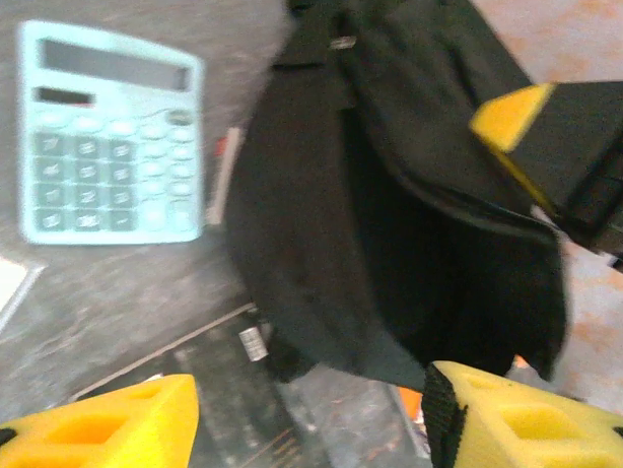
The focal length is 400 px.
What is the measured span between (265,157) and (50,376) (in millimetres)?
201

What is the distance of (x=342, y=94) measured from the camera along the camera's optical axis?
250 millimetres

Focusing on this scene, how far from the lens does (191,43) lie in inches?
14.00

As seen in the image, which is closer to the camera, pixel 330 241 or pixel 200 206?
pixel 330 241

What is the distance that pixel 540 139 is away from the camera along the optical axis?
177mm

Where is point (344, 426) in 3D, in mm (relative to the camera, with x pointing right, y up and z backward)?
(30, -178, -367)

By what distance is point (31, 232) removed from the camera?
0.256 m

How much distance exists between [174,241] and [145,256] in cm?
2.4

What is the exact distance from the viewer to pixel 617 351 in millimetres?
546

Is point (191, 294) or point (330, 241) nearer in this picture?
point (330, 241)

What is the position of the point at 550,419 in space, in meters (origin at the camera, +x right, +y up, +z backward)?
(0.039, -0.030, -0.064)

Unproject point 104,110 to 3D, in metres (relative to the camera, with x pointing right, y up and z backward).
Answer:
(-0.148, 0.088, -0.281)

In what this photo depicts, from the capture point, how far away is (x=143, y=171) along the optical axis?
0.961 ft

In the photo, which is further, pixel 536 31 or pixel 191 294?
pixel 536 31

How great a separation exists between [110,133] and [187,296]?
0.439 ft

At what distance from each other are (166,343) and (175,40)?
258mm

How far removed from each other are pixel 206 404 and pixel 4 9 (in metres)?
0.319

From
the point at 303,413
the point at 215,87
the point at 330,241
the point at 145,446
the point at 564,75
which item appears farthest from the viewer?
the point at 564,75

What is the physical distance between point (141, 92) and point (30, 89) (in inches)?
2.72

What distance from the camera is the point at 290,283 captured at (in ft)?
0.833

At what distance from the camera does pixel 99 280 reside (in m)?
0.282

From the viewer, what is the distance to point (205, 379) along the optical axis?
0.292 m

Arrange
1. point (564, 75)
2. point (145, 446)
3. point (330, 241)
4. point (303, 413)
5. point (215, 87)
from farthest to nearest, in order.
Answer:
point (564, 75)
point (215, 87)
point (303, 413)
point (330, 241)
point (145, 446)
